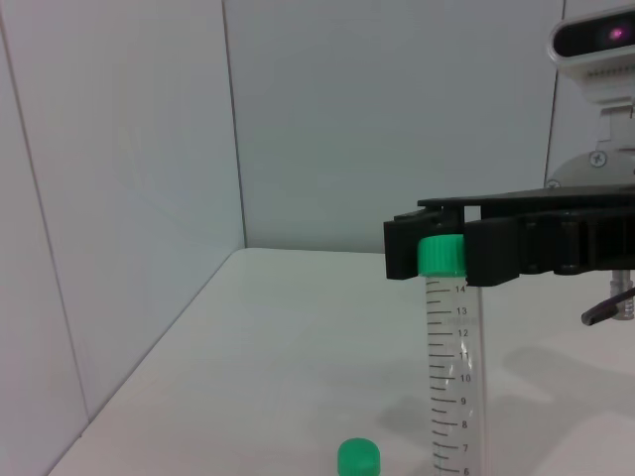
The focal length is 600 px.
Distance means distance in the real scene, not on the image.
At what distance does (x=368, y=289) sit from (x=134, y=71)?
344 mm

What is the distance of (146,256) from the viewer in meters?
0.553

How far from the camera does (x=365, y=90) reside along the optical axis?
0.690 m

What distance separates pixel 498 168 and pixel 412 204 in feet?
0.354

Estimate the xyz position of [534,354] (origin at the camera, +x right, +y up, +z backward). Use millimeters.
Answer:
(206, -105, -561)

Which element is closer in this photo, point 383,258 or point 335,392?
point 335,392

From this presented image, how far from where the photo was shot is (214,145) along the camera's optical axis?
0.681 meters

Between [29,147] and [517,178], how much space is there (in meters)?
0.519

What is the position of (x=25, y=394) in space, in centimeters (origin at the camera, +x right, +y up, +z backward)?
(-19.1, -10.3, -40.9)

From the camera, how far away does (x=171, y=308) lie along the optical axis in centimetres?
61.7

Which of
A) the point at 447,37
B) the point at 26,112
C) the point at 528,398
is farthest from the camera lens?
the point at 447,37

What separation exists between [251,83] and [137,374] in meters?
0.357

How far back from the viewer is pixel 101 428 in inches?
18.99

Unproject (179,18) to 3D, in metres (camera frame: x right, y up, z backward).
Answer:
(-0.123, 0.207, -0.567)

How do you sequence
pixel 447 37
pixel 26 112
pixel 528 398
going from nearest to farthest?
pixel 26 112 < pixel 528 398 < pixel 447 37

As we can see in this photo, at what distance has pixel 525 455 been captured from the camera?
44.6 cm

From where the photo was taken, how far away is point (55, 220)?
1.381ft

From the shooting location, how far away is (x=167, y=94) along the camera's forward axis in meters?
0.560

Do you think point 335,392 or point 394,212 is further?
point 394,212

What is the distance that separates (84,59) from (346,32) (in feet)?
1.055

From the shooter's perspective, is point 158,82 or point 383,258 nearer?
point 158,82

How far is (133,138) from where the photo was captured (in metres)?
0.509

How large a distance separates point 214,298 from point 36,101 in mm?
330
